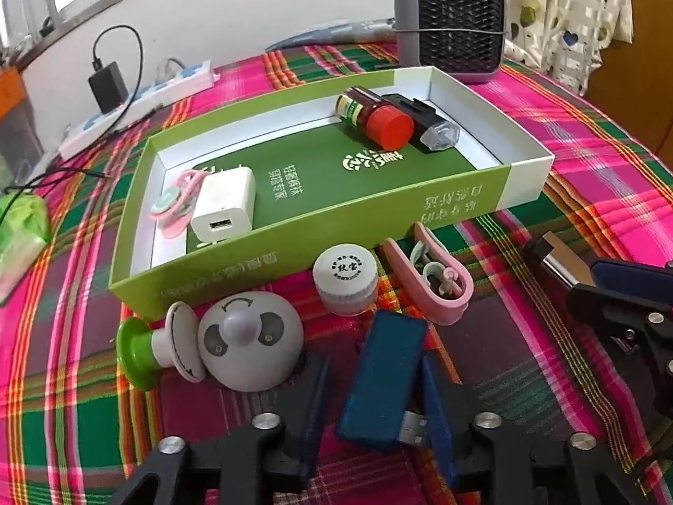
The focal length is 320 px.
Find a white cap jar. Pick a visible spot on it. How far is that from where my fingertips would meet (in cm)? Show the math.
Where the fingertips would meet: at (372, 360), depth ≈ 13.1 cm
White cap jar: at (345, 277), depth ≈ 12.8 cm
Forward = object depth − fingertip depth = 12.8 − 13.1 = -0.3 cm
Right of the fingertips ≈ -1.1 cm
Down from the fingertips ≈ -3.4 cm
Straight-line distance = √(forward² + right² + down²) = √((-0.3)² + (-1.1)² + (-3.4)²) = 3.6 cm
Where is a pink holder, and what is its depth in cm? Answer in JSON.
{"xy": [426, 277], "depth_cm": 14.0}
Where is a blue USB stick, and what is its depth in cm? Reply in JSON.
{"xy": [382, 382], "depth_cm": 10.9}
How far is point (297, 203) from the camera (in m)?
0.178
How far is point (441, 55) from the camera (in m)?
0.248
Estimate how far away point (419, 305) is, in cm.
13.6
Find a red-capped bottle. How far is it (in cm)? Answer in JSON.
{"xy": [374, 118], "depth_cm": 18.8}
